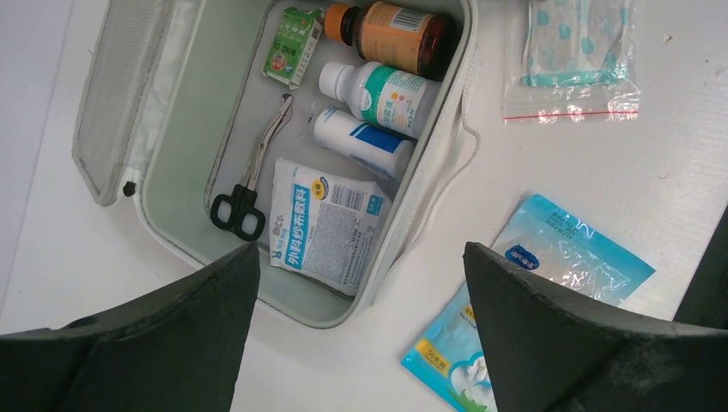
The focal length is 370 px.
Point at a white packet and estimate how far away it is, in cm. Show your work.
Pixel: (330, 209)
Edge pixels: (298, 272), (337, 176)
Size in the image = sqrt((337 - 298)**2 + (272 - 176)**2) = 104 px
Actual size ~ 9.0 cm
Distance from the camera = focal length * actual size / size in the image = 370 * 9.0 / 104 = 32.0 cm
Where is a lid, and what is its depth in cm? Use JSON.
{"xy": [130, 43], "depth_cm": 34.8}
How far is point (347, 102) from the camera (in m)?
0.297
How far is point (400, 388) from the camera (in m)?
0.318
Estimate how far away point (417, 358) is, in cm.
30.5
